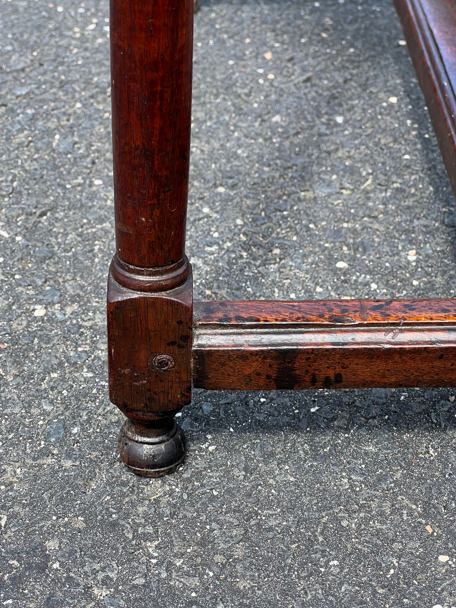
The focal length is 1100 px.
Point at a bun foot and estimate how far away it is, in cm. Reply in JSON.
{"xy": [152, 447], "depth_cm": 68.9}
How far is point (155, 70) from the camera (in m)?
0.550
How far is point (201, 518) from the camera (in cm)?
67.8
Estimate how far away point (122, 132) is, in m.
0.572
